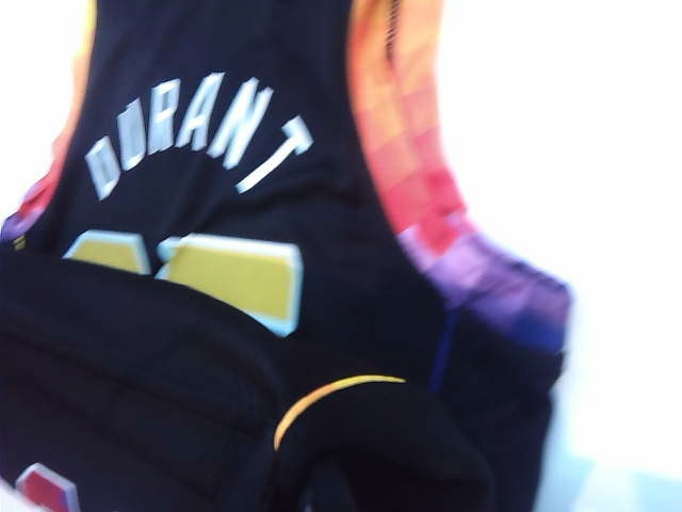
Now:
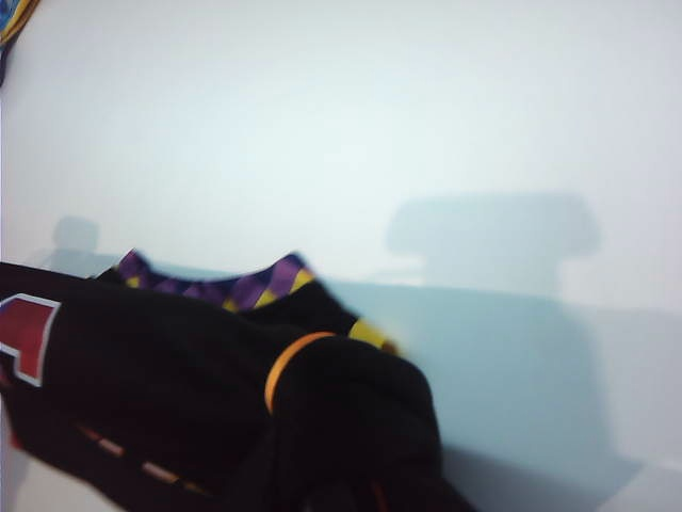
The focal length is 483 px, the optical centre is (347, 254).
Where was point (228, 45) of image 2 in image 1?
out of view
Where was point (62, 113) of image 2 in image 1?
out of view
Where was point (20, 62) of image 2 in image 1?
out of view
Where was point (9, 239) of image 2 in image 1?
out of view
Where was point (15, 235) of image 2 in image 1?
out of view
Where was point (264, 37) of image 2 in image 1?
out of view
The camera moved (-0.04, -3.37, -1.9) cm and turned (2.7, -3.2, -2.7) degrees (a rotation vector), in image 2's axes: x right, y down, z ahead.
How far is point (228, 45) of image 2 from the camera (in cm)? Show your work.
Match in image 1: out of view, so can't triangulate
Estimated depth ≈ 35.6 cm
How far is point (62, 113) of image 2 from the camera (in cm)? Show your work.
Match in image 1: out of view, so can't triangulate
Estimated depth ≈ 51.1 cm
